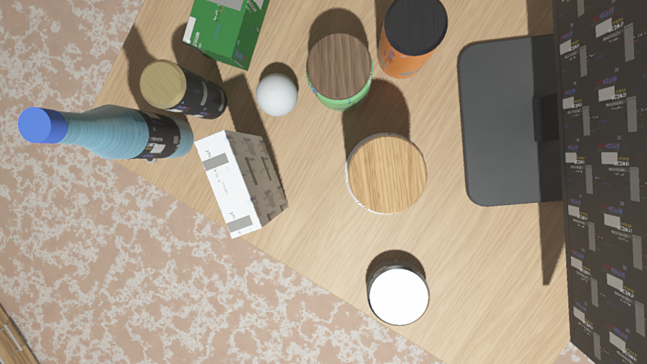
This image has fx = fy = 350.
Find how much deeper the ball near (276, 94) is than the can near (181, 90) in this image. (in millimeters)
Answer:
approximately 68 millimeters
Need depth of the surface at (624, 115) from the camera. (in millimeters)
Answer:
approximately 298 millimeters
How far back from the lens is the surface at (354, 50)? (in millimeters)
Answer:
approximately 397 millimeters
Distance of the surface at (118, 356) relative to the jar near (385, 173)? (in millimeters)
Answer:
approximately 1781 millimeters
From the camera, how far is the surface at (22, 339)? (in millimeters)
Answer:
approximately 1640 millimeters
